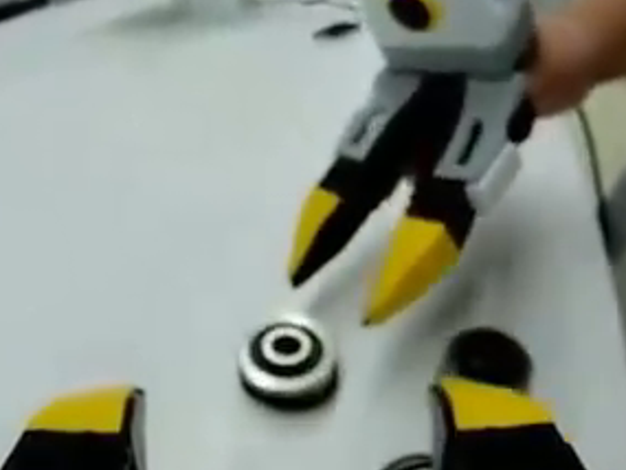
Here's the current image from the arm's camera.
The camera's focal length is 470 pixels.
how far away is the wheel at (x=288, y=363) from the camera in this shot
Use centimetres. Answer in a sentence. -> Looking through the camera, the wheel at (x=288, y=363) is about 18 centimeters away.
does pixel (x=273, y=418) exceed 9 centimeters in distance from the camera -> yes
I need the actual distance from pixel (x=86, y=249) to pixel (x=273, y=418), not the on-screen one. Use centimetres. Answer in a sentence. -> The actual distance between pixel (x=86, y=249) and pixel (x=273, y=418) is close to 16 centimeters.
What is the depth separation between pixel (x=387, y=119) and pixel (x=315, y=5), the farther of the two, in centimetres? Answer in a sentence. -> How much farther pixel (x=315, y=5) is than pixel (x=387, y=119) from the camera: 67 centimeters.
